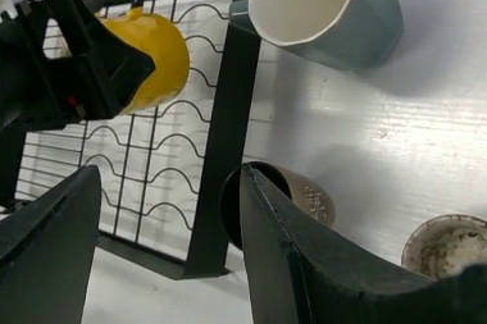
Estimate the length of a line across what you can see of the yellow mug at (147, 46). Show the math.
Actual size ≈ 8.9 cm
Opposite edges: (138, 8), (161, 102)
Size in the image = √((161 - 138)² + (102 - 8)²) = 97 px
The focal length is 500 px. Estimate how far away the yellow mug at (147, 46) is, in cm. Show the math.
Depth = focal length × actual size / size in the image = 500 × 8.9 / 97 = 45.9 cm
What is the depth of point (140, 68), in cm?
39.8
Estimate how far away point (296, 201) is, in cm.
34.9
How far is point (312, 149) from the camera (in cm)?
44.1
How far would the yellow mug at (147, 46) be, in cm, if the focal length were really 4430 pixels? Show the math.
Depth = focal length × actual size / size in the image = 4430 × 8.9 / 97 = 406.5 cm
